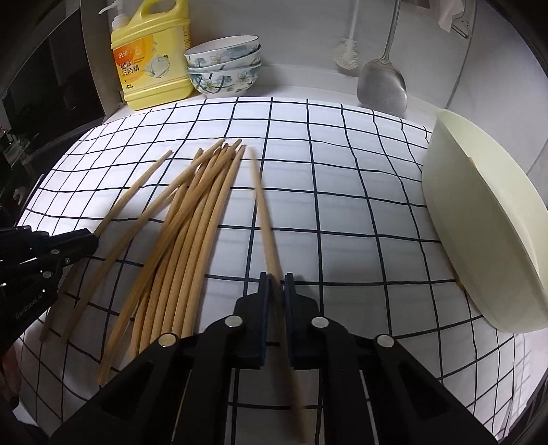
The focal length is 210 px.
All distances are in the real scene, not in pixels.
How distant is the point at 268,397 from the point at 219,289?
0.240 ft

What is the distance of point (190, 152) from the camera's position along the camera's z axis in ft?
0.65

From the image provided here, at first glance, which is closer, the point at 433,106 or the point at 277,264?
the point at 277,264

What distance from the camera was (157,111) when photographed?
24.3cm

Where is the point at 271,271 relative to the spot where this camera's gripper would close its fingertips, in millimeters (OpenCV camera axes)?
(-3, -12, 5)

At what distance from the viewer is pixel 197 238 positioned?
0.460 ft

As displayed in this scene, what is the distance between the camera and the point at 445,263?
0.463 ft

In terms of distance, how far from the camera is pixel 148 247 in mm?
137

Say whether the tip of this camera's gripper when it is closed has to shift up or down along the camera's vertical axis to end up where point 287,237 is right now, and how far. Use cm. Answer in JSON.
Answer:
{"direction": "up", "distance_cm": 3.4}

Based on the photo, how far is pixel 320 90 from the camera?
32.9 cm

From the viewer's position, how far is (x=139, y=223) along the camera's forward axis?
0.479 feet

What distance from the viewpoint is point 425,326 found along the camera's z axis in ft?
0.37

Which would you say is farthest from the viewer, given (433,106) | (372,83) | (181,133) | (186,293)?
(433,106)

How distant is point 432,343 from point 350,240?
10.4 cm

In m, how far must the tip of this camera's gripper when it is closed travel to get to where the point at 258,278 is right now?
0.01

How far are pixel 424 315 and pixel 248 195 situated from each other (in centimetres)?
16.8

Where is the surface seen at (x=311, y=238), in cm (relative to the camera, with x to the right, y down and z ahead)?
(2.6, 0.4, 14.9)

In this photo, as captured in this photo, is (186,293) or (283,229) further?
(283,229)

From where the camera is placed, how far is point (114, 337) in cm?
9.5

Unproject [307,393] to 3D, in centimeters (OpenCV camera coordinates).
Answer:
(1.9, 9.1, 9.3)

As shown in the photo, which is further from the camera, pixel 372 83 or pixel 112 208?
pixel 372 83

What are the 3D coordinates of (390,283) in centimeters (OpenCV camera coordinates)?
(8.3, 3.6, 13.1)

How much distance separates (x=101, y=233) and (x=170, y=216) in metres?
0.07

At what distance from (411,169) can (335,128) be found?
0.11 m

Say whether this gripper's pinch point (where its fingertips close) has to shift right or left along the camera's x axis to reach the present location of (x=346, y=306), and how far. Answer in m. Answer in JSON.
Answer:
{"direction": "right", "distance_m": 0.044}

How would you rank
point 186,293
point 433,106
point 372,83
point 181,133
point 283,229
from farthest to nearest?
point 433,106 → point 372,83 → point 181,133 → point 283,229 → point 186,293
